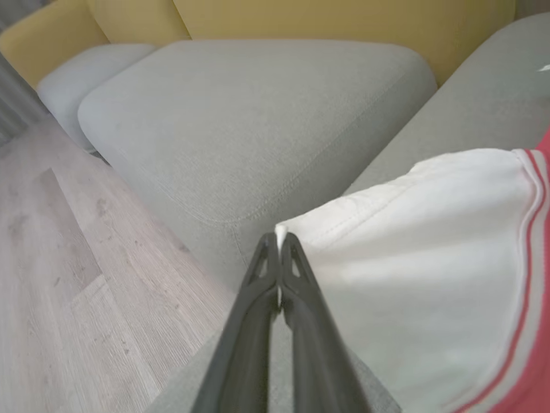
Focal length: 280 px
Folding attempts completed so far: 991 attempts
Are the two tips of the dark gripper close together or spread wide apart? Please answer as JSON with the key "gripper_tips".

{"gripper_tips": "close together"}

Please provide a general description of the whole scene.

A grey and yellow upholstered sofa stands on a pale wood-look floor. In the foreground, a dark two-fingered gripper is positioned at the edge of a white cloth with red at its right side. The cloth lies over the grey seating.

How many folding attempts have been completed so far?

991 attempts

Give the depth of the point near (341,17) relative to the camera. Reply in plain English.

It's about 25.9 inches away.

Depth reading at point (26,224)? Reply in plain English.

Roughly 51.5 inches.

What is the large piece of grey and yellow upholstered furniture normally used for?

Sitting or lounging.

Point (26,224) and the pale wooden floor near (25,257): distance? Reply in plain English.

10.6 inches

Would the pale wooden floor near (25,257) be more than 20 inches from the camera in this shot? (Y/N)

Y.

